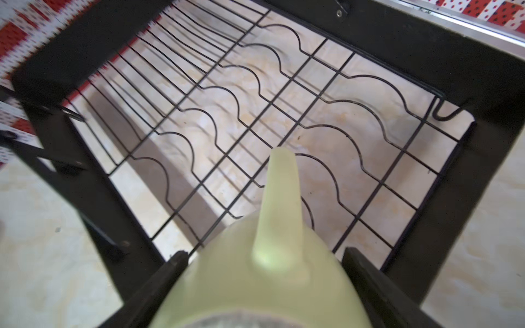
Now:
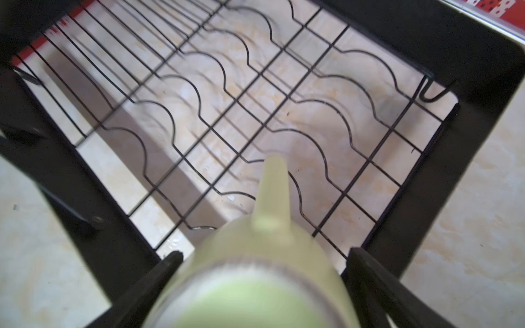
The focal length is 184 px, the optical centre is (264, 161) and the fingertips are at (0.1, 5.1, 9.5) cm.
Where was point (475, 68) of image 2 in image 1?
[488, 86]
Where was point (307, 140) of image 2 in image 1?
[318, 164]
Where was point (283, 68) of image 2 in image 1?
[293, 95]
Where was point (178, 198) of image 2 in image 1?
[196, 222]
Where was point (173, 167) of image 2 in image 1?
[192, 192]
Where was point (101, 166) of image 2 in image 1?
[129, 192]
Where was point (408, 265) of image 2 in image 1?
[429, 290]
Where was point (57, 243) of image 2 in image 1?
[89, 263]
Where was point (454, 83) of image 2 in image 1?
[467, 102]
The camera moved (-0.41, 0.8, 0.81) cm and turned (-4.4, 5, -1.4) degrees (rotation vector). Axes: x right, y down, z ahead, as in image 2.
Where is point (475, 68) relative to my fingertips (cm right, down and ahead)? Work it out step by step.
In image 1: (488, 86)
Lens distortion: small
Corrected for the turn = (488, 86) rotated by (4.4, -5, 1.4) degrees = (460, 82)
Shift in x = 460 - 475 = -15 px
Pixels from centre = 460 - 264 = 196 px
Depth = (focal length * move right - pixels from centre * move ahead) / shift = (184 * (-0.41) - 196 * 0.81) / (-15) = (-75.44 - 158.76) / (-15) = -234.2 / (-15) = 15.6 cm
Right of the camera ~ 18.0 cm
Down from the camera ~ -7.4 cm
From the fingertips = (right, down, depth) - fingertips = (18.0, -7.4, 15.6) - (0.1, 5.1, 9.5) = (17.9, -12.5, 6.1) cm
Is that point where the fingertips would close? no
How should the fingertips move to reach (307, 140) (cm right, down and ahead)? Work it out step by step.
In image 1: (318, 164)
Lens distortion: small, but non-square pixels can throw off triangulation
Estimated depth ~ 17.5 cm
Right of the camera ~ 4.1 cm
Down from the camera ~ -1.8 cm
From the fingertips = (right, down, depth) - fingertips = (4.1, -1.8, 17.5) - (0.1, 5.1, 9.5) = (4.0, -6.9, 8.0) cm
Is that point where the fingertips would close? no
